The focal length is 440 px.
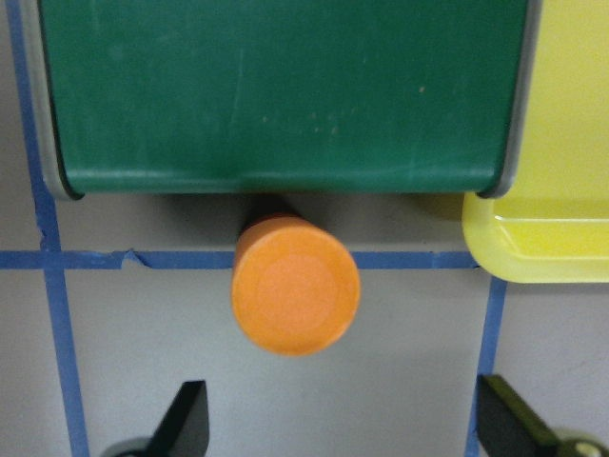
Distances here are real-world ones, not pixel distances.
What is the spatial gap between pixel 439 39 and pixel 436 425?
22.6cm

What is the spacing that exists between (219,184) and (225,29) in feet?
0.162

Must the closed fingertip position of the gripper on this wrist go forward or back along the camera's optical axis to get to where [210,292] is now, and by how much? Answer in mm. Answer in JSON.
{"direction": "forward", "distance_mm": 75}

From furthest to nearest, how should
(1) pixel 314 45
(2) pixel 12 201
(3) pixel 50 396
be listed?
(3) pixel 50 396
(2) pixel 12 201
(1) pixel 314 45

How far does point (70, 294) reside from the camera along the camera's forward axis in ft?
0.754

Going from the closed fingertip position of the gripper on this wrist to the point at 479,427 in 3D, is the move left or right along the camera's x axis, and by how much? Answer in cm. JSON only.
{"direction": "right", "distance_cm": 4.4}

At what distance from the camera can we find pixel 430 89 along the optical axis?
0.485ft

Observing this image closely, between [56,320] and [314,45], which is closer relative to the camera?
[314,45]

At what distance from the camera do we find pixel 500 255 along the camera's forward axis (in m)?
0.207

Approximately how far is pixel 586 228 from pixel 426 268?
8.5 centimetres

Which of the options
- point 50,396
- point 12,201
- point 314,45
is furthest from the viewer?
point 50,396

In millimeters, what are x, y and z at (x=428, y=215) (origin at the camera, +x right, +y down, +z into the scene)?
(64, -7, 231)

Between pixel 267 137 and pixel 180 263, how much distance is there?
0.108 meters

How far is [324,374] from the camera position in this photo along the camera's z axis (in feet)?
0.837

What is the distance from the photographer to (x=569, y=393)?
0.273m

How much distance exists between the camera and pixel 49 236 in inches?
8.68

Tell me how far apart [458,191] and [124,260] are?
16.5cm

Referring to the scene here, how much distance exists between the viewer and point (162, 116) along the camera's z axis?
144 millimetres

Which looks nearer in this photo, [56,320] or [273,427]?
[56,320]

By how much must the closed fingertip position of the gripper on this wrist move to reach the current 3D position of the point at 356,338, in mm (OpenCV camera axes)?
(16, 4, 90)

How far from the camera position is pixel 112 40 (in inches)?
5.36

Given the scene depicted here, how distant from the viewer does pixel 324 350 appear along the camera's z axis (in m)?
0.251

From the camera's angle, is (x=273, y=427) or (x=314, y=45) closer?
(x=314, y=45)

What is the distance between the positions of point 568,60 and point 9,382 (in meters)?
0.336

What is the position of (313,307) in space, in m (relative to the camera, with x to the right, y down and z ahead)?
(0.002, 0.027, 0.153)

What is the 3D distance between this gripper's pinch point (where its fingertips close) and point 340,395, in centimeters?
10.8

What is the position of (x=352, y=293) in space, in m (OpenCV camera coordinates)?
(0.016, 0.023, 0.154)
